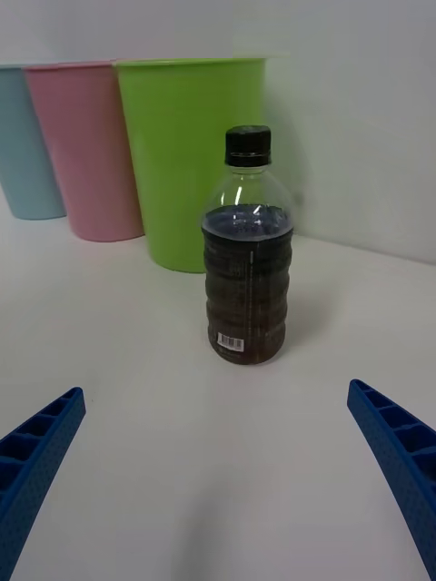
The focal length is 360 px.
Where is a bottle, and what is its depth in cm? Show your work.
Location: (246, 250)
Edge pixels: (203, 245), (291, 245)
Size in the image = 291 - 203 = 88 px
Physical size ~ 6.3 cm
Depth = focal length * physical size / size in the image = 360 * 6.3 / 88 = 25.8 cm
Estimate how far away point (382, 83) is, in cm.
37.8
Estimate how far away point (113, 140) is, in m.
0.441
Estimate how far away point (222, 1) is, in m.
0.421
